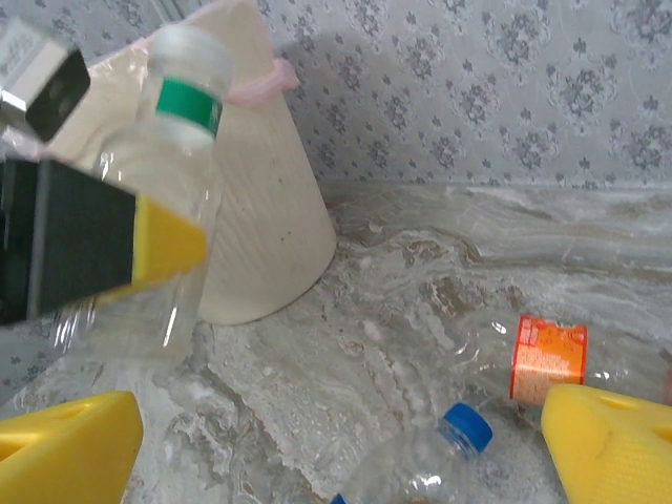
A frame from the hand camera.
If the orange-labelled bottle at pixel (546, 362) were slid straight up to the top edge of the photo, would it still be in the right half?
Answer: yes
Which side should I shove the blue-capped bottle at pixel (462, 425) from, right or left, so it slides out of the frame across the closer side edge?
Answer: left
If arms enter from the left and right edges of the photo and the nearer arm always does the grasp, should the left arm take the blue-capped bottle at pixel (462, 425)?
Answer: no
